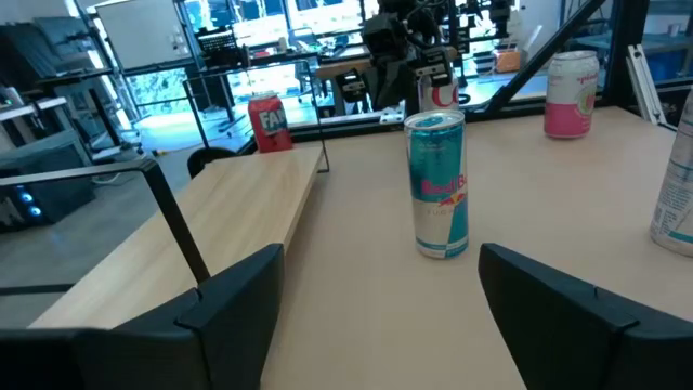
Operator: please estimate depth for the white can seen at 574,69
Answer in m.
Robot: about 0.499 meters
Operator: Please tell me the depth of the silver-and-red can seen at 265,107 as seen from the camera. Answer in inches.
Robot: about 23.9 inches
